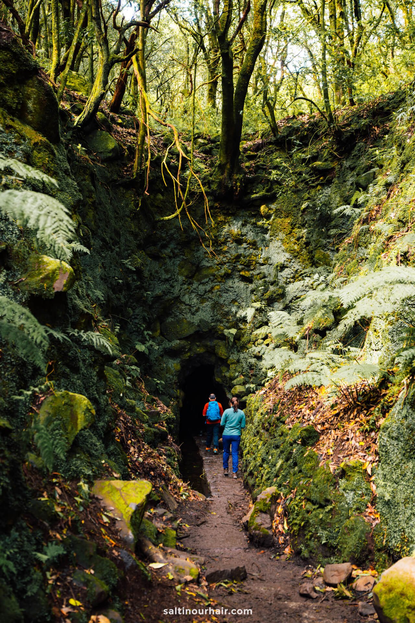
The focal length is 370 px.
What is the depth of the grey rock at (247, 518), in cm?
528.1
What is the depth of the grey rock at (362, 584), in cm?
327.7
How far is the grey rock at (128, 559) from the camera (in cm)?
290.8
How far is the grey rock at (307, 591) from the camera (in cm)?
346.3
